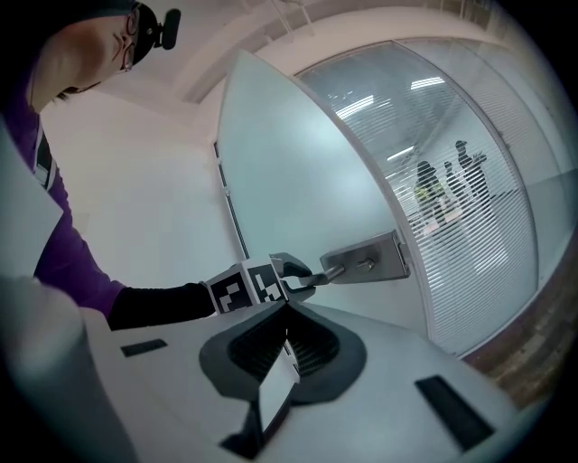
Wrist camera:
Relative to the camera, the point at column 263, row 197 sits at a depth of 87.7 cm.
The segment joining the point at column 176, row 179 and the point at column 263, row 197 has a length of 58.0 cm.
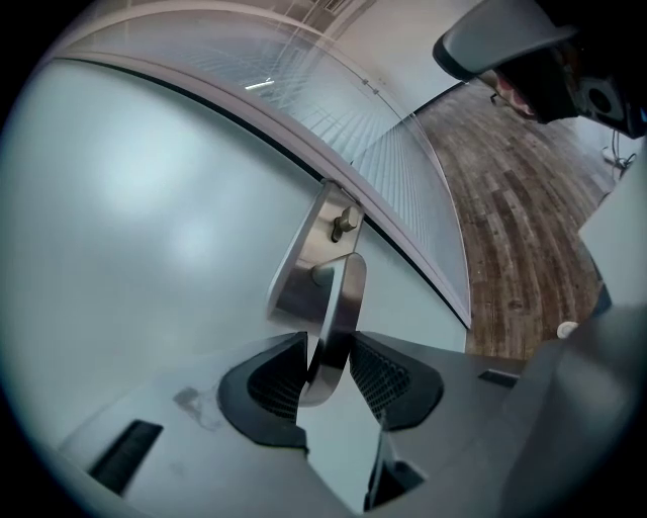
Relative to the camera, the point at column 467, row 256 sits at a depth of 80.3 cm.
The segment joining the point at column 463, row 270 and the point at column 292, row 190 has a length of 102.1 cm.
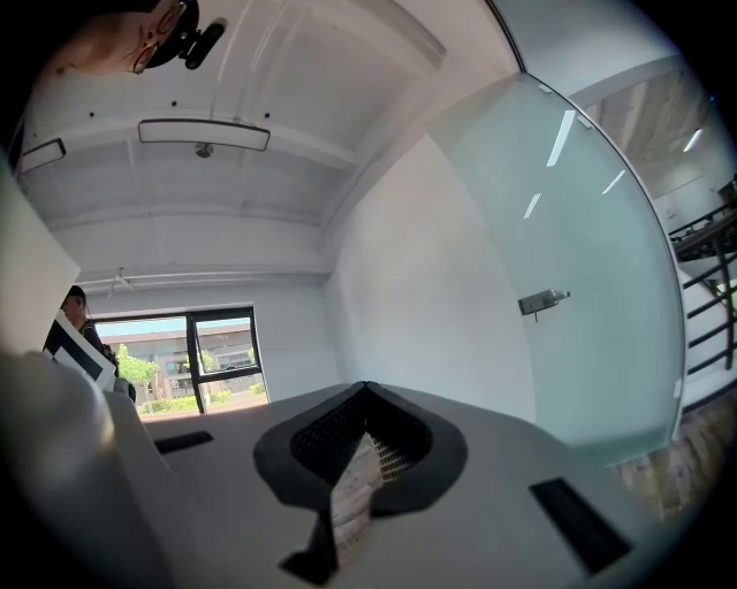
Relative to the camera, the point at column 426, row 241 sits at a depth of 122.9 cm.
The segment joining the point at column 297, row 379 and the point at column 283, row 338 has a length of 56.1 cm.
